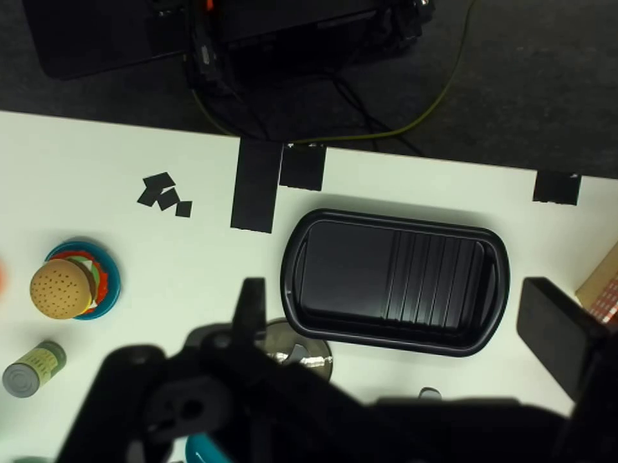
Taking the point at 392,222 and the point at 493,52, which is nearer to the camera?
the point at 392,222

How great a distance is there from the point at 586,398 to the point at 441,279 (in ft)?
1.576

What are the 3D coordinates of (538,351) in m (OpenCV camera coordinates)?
(0.071, 0.037, 0.147)

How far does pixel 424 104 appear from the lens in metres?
1.311

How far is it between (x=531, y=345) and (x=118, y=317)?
21.16 inches

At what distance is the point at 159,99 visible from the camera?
1324mm

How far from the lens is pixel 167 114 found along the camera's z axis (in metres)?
1.332

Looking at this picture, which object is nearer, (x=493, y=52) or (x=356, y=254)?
(x=356, y=254)

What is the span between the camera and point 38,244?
1.869 feet

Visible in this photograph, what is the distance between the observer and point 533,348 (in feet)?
0.497

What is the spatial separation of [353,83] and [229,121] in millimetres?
360

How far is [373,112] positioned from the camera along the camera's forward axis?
4.322 feet

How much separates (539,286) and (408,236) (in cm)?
40.4

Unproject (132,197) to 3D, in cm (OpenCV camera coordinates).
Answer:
(-20.9, -4.0, 55.5)

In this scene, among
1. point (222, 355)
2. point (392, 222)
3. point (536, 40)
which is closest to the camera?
point (222, 355)

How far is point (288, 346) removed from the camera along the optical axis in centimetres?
58.3

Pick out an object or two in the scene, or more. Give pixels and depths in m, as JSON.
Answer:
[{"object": "lid", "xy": [306, 352], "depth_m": 0.581}]

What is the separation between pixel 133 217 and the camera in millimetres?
560
